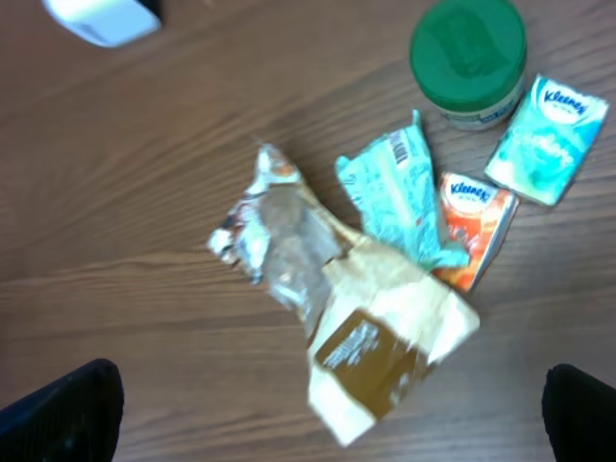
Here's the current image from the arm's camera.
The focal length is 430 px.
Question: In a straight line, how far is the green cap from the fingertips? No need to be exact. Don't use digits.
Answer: two hundred twenty millimetres

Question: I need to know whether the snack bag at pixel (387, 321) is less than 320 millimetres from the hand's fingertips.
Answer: yep

